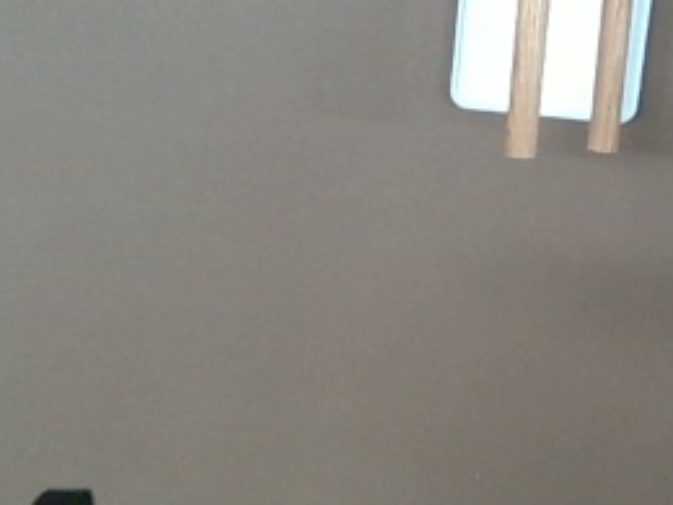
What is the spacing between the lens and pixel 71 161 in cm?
62.1

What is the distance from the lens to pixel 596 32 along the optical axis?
1.634 feet

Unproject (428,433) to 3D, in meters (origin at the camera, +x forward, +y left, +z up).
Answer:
(0.635, -0.059, -0.113)

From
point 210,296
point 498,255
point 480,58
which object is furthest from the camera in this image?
point 210,296

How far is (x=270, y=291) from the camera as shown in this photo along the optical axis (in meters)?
0.62

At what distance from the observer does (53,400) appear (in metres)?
0.67

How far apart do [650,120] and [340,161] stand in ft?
0.60

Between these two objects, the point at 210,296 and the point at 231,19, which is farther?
the point at 210,296

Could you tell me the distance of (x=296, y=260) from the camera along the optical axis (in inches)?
24.23

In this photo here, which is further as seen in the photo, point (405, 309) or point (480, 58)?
point (405, 309)

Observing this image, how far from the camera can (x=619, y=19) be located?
1.459 ft

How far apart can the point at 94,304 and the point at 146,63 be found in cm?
15.6

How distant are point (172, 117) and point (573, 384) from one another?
0.950 feet

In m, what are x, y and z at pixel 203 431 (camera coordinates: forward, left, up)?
(0.661, 0.083, -0.112)

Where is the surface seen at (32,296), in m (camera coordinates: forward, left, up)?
(0.652, 0.187, -0.026)

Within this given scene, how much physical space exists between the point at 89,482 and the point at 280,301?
0.600 ft

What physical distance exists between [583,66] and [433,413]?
240 mm

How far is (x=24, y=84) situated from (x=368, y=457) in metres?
0.31

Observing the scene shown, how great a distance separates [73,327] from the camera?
65.4 cm

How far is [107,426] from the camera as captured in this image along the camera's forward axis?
671mm

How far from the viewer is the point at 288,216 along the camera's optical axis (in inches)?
23.96

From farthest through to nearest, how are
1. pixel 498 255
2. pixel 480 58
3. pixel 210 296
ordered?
1. pixel 210 296
2. pixel 498 255
3. pixel 480 58
